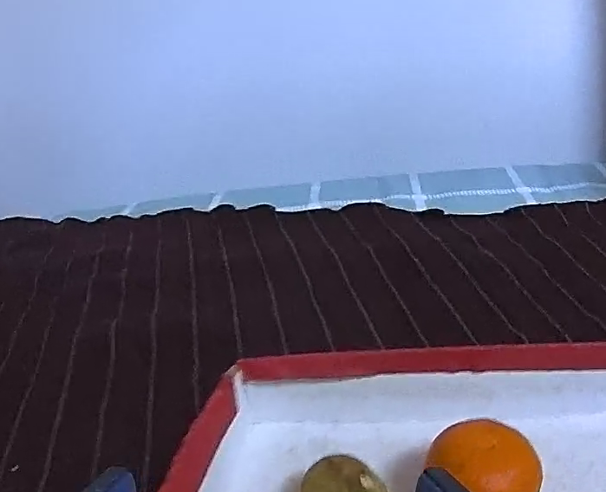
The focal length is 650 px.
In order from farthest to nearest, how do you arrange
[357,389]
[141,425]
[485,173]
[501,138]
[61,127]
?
[61,127] → [501,138] → [485,173] → [141,425] → [357,389]

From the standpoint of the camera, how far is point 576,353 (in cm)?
25.3

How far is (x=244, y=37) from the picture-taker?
799mm

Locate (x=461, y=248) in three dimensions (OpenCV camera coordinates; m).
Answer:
(0.107, 0.000, 0.429)

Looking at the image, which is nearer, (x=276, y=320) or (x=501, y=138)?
(x=276, y=320)

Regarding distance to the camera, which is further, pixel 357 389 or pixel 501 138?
pixel 501 138

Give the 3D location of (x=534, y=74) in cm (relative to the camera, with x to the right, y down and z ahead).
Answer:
(28.6, -21.8, 75.3)

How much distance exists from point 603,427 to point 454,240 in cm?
20.8

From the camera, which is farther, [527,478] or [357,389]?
[357,389]

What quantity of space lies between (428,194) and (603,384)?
30.8cm

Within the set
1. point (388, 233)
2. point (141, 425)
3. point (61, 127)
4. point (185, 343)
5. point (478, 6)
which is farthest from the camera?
point (61, 127)

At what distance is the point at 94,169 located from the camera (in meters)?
0.907

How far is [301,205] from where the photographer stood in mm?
547

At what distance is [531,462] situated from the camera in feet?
0.681

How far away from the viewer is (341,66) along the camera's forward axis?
794 mm

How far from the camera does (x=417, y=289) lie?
0.387 m

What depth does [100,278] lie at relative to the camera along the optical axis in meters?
0.457

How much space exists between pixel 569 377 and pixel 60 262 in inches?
15.34

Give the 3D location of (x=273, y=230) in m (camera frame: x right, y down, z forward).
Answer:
(-0.022, -0.012, 0.495)

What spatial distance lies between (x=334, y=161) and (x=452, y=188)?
12.35 inches

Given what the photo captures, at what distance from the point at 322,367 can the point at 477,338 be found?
0.108m

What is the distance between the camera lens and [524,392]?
0.259m

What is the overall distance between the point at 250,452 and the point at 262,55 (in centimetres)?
63.3
